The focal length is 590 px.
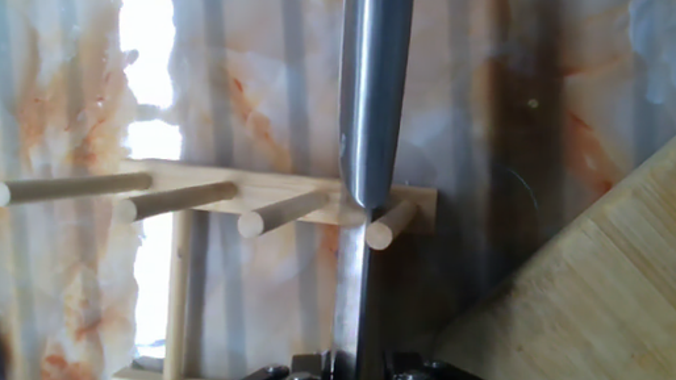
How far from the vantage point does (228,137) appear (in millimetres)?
303

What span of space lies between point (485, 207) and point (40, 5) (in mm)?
250

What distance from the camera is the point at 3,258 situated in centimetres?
33.6

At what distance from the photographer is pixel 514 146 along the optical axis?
27.2cm

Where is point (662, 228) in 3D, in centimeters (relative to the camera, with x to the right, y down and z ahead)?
(13.6, 1.6, 24.4)

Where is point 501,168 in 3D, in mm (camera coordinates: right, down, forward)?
(76, -10, 274)

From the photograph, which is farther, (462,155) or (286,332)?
(286,332)

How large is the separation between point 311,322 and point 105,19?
18.6 centimetres

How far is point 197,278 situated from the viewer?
0.312 meters

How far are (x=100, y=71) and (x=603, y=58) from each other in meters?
0.246

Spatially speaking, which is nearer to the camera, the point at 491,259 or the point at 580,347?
the point at 580,347

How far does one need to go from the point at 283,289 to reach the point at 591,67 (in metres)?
0.181

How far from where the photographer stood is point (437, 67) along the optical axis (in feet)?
0.911

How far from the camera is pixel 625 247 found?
24.7 centimetres

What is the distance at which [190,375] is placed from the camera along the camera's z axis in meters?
0.316

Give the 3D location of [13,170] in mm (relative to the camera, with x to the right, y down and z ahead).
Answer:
(-173, -10, 330)

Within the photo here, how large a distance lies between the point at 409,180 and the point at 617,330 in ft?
0.370

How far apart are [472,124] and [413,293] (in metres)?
0.086

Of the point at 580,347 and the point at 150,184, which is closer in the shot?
the point at 580,347

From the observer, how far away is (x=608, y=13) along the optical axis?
26.0cm

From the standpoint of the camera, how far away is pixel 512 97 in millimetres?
271

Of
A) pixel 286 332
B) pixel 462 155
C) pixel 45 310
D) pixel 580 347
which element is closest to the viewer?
pixel 580 347

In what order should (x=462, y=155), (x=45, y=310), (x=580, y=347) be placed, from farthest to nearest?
(x=45, y=310) → (x=462, y=155) → (x=580, y=347)
